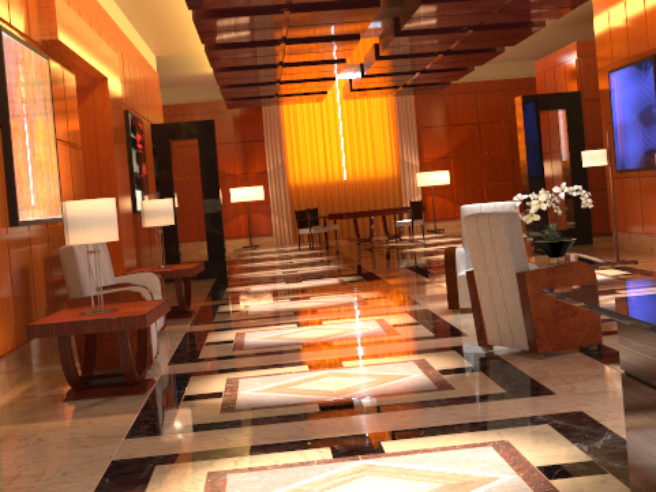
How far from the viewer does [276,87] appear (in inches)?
923

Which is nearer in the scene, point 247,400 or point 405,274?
point 247,400

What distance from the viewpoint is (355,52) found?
25.9 m

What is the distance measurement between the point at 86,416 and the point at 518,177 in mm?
24806

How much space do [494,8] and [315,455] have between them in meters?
10.2

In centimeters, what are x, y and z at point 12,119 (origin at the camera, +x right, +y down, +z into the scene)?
(-229, -93, 892)

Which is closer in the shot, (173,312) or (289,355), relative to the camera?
(289,355)

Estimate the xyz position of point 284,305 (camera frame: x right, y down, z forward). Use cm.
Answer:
(-47, 65, 1323)

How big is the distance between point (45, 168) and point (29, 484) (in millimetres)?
5026

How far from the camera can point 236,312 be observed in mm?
12929

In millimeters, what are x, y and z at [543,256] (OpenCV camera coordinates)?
(1825, 92, 10157)

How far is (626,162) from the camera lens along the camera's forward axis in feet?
54.2

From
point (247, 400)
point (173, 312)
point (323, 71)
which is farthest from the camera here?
point (323, 71)

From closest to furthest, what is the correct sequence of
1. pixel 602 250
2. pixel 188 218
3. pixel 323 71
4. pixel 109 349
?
pixel 109 349 → pixel 602 250 → pixel 323 71 → pixel 188 218

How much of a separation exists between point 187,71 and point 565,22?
8.61 m

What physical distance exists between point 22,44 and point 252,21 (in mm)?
5057

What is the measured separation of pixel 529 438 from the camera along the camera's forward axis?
5.45 meters

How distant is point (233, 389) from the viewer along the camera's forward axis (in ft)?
25.2

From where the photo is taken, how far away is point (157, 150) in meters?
19.0

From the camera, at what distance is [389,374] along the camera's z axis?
7713mm

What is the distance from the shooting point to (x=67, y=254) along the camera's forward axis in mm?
8926

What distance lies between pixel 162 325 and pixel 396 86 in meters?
15.0

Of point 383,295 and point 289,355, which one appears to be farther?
point 383,295
